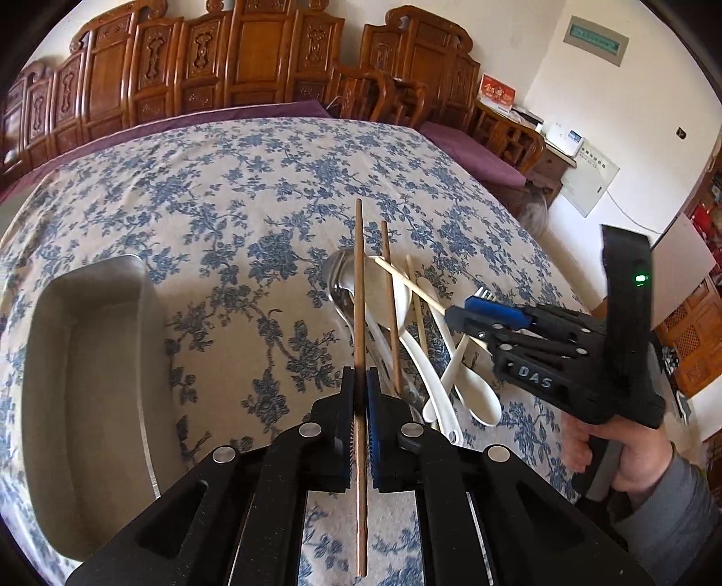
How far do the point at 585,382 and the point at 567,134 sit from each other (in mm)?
1832

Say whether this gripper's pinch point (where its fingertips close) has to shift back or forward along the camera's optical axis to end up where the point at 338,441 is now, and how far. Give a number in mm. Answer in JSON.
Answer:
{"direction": "back", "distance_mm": 55}

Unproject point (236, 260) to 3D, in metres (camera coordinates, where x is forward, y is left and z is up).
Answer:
(0.238, 0.115, 0.043)

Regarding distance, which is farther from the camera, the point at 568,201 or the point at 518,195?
the point at 568,201

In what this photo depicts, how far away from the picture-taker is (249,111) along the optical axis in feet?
2.597

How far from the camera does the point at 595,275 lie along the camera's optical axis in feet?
4.027

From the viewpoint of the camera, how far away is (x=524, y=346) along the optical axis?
14.8 cm

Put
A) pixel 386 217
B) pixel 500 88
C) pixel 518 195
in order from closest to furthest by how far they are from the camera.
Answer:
pixel 386 217, pixel 518 195, pixel 500 88

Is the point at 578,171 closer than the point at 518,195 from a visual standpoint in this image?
No

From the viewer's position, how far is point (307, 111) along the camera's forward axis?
0.853 m

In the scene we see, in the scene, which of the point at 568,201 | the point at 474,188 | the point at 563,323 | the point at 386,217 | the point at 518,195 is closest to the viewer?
the point at 563,323

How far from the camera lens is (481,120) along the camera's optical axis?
3.731 feet

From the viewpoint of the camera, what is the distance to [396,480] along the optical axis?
6.5 centimetres

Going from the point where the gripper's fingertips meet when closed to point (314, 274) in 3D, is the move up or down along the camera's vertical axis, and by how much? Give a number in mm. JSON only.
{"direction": "up", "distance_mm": 64}

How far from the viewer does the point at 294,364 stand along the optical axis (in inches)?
7.66

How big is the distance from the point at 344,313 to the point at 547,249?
181.0 centimetres

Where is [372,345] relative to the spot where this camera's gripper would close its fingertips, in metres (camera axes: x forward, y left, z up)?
(0.087, -0.010, 0.005)

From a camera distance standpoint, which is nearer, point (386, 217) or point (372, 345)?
point (372, 345)

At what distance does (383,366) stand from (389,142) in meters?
0.502

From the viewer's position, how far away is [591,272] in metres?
1.252

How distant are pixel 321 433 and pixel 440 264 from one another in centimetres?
26.0

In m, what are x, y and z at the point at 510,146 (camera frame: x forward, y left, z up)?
(1.046, -0.733, 0.784)

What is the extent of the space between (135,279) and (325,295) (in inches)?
6.45

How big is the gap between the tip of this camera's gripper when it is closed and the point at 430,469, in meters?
0.073

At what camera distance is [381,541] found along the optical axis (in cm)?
13.1

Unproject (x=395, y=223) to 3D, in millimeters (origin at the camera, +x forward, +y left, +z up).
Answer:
(326, -42, 102)

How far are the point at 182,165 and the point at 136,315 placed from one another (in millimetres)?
279
